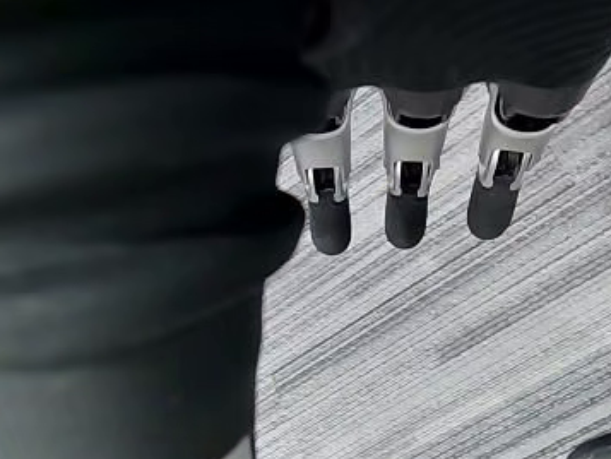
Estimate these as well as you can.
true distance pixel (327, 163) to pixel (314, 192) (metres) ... 0.013
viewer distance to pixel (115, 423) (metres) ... 0.057
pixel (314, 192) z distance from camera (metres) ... 0.162
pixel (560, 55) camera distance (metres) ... 0.085
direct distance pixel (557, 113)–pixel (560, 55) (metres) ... 0.041
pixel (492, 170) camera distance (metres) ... 0.151
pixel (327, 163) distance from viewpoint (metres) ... 0.152
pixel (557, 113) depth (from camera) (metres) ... 0.121
